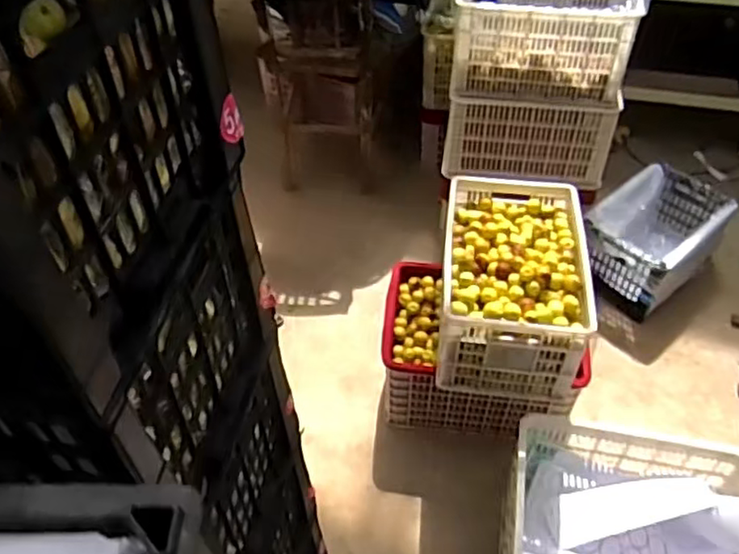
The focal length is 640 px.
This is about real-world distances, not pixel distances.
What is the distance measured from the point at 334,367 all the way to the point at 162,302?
4.674 feet

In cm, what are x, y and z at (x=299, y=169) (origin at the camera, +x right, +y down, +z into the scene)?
(-25.3, -38.8, 228.1)

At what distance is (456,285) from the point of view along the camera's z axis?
53.06 inches

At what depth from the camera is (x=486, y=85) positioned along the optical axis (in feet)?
5.59

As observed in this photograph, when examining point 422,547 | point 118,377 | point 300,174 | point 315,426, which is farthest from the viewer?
point 300,174

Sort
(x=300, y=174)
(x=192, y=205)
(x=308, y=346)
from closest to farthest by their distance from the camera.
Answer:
(x=192, y=205)
(x=308, y=346)
(x=300, y=174)

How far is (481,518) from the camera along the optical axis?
1648 mm

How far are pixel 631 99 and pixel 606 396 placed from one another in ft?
4.21

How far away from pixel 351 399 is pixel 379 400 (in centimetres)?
9.3

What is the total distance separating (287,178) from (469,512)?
127.3 centimetres

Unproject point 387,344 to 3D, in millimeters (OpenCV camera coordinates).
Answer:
(43, 164, 1565)

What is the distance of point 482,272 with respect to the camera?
136.7 cm

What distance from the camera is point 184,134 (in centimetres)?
46.2

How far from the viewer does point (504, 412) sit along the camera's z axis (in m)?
1.59

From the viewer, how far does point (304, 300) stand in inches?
79.09

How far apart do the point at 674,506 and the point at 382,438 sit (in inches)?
27.65

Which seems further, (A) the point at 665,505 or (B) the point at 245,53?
(B) the point at 245,53

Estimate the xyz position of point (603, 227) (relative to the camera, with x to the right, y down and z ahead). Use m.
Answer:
(0.664, -0.142, 1.814)

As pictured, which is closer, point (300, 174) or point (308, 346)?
point (308, 346)

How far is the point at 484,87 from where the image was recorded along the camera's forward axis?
170.6 centimetres

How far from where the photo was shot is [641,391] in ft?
5.72

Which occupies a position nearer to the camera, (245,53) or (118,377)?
(118,377)

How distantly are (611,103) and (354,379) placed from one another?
1.01 m
